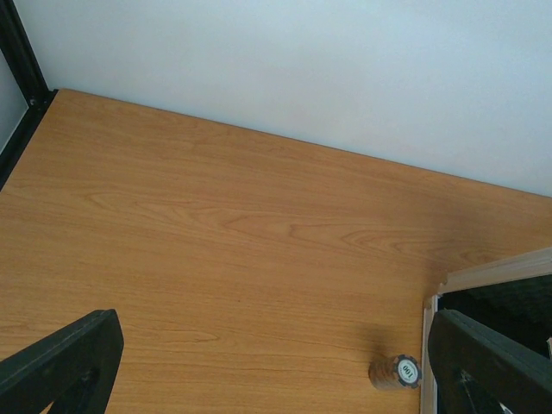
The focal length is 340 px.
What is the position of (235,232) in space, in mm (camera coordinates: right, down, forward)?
(-57, 37, 525)

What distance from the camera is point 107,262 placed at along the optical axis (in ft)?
1.479

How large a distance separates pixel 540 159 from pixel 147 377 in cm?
80.8

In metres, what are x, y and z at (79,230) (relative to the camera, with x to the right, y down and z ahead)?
(-0.267, 0.030, 0.462)

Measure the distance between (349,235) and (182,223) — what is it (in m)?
0.279

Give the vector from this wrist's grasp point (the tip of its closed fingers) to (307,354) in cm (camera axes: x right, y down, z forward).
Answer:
(4.7, 16.6, 36.5)

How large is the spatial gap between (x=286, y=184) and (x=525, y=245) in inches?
20.35

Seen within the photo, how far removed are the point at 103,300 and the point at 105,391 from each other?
0.387 m

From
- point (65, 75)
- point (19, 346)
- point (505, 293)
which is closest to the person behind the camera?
point (19, 346)

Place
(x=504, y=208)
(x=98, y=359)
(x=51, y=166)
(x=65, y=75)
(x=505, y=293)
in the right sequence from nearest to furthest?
1. (x=98, y=359)
2. (x=505, y=293)
3. (x=51, y=166)
4. (x=65, y=75)
5. (x=504, y=208)

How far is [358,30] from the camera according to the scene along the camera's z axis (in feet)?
1.525

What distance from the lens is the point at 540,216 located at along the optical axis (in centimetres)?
74.3

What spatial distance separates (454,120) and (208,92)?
439 mm

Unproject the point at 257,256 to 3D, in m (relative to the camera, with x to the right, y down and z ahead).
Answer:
(-0.023, 0.073, 0.514)

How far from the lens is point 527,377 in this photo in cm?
6.0

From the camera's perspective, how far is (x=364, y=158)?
27.05 inches

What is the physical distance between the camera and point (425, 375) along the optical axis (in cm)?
47.6

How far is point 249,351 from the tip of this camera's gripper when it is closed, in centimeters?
38.1

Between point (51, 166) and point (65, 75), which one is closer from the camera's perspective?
point (51, 166)

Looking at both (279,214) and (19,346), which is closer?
(19,346)

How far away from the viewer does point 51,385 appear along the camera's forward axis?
0.066m

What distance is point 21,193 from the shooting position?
466 mm

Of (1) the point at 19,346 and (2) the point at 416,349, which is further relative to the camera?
(2) the point at 416,349

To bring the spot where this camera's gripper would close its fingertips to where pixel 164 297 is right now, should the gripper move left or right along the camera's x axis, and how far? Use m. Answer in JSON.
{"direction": "left", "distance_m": 0.145}

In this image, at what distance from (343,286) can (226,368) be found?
21.4 cm

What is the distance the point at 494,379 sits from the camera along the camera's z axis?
0.227 ft

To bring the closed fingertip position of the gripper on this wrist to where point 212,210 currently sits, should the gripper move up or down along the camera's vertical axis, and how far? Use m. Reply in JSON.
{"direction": "up", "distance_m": 0.032}
